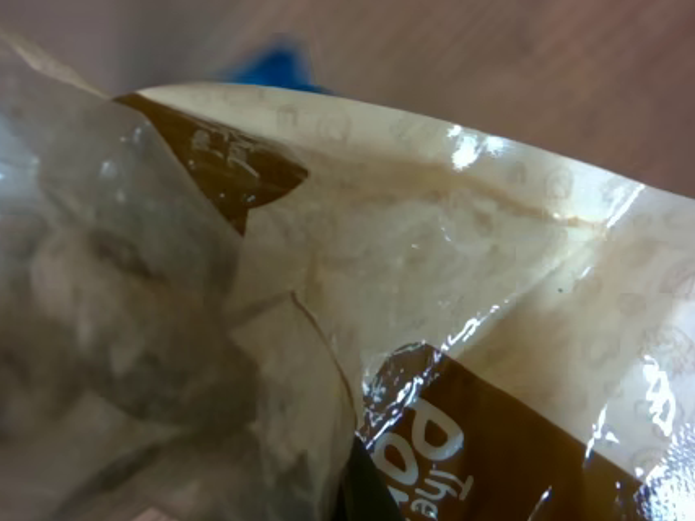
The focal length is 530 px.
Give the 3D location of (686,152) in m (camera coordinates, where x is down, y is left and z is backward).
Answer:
(-0.058, -0.181, -0.299)

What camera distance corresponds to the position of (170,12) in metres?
0.252

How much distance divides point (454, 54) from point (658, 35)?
0.360ft

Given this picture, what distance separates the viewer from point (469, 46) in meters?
0.276

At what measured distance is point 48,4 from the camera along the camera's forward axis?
0.795 feet

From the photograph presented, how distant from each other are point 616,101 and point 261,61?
187 mm

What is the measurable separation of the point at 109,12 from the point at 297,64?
9.4 cm

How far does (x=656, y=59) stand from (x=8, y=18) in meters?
0.328

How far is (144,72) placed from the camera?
252 mm

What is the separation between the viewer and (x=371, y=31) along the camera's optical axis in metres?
0.267

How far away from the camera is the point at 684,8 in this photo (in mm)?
292

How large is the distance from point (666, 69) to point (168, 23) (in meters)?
0.259

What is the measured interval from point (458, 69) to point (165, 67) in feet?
0.483

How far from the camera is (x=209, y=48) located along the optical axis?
10.07 inches

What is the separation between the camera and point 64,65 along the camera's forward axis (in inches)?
9.67

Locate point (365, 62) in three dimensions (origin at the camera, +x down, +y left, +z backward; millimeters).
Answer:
(-99, -8, -268)

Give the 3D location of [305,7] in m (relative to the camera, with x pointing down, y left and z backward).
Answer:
(-0.125, 0.021, -0.261)

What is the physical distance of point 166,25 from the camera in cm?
25.2
